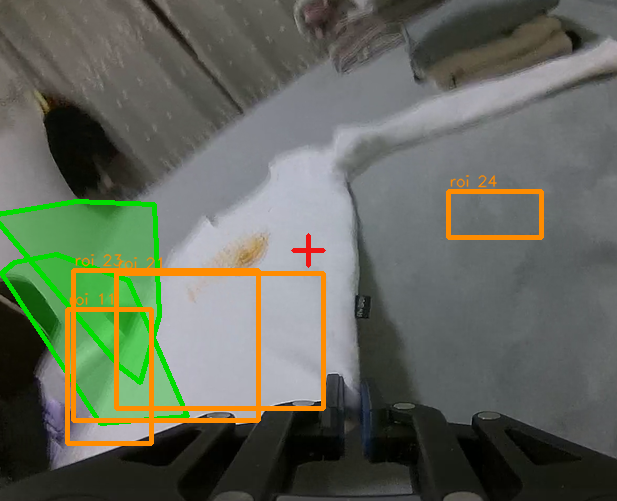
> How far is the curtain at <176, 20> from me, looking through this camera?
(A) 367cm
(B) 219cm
B
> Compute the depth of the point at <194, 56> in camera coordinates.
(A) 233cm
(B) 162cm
A
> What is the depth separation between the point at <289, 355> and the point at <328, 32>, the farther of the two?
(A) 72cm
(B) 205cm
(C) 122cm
A
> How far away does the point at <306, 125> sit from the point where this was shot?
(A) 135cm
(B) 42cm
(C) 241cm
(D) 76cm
D
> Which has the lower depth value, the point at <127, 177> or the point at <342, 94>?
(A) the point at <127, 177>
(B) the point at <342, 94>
B
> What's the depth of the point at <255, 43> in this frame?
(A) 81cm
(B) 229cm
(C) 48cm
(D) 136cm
B
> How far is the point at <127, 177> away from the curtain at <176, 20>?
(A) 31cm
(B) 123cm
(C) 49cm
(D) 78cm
B
